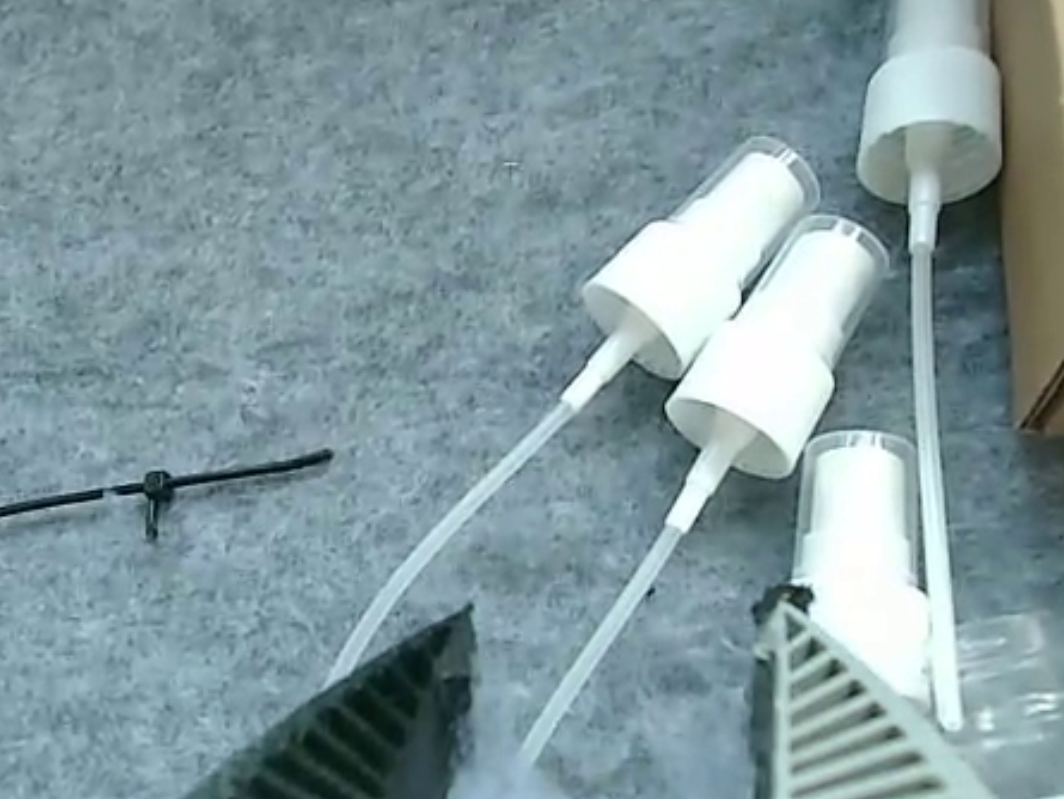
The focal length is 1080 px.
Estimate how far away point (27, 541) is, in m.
0.21
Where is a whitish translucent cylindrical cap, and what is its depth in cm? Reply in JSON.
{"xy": [857, 513], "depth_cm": 16.5}
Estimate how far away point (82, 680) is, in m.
0.20
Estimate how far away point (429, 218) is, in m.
0.21
